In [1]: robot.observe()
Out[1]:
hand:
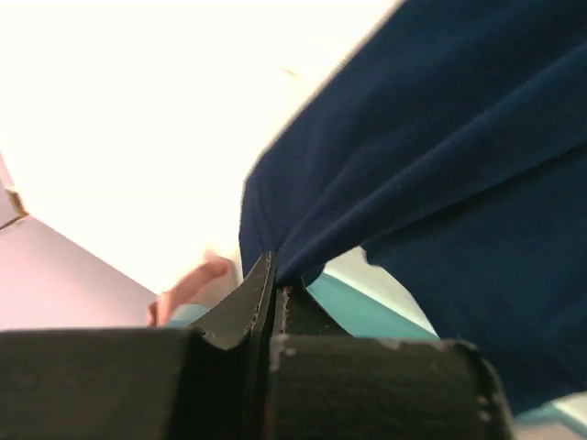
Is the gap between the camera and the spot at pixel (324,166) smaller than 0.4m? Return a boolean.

True

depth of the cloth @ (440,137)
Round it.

0.14m.

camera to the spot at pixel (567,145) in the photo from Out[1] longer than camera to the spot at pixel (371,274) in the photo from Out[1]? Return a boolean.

False

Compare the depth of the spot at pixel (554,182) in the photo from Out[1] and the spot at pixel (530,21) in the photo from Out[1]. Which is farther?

The spot at pixel (554,182) in the photo from Out[1].

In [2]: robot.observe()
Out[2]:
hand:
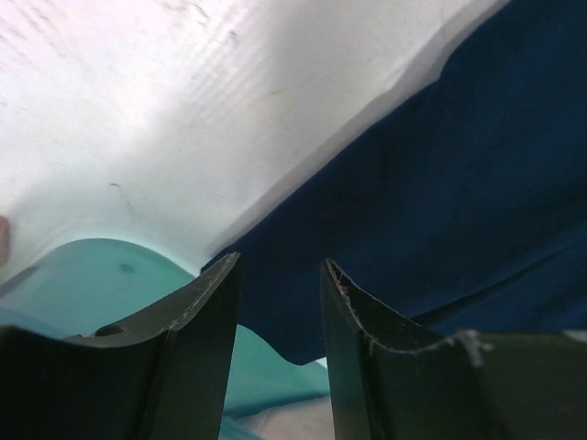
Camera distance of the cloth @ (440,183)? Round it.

0.15m.

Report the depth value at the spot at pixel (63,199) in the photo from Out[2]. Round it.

0.18m.

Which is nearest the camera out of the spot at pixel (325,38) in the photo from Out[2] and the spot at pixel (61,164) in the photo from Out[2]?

The spot at pixel (325,38) in the photo from Out[2].

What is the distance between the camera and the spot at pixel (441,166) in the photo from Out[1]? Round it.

0.14m.

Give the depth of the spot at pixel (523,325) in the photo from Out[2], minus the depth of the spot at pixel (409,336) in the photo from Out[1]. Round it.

-0.05m.

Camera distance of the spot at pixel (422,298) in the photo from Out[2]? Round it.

0.18m.

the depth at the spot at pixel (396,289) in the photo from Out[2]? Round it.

0.18m.

